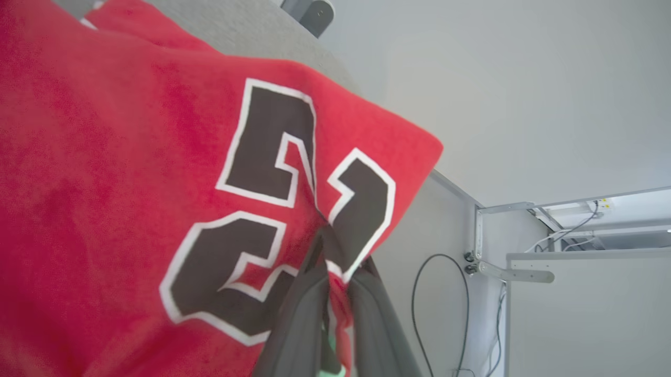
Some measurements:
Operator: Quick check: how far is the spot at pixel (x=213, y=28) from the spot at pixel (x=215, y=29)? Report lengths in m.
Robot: 0.002
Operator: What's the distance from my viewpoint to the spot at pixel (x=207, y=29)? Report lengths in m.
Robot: 0.199
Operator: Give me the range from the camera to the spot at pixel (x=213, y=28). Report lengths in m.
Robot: 0.202
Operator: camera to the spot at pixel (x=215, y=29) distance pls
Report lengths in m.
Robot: 0.204
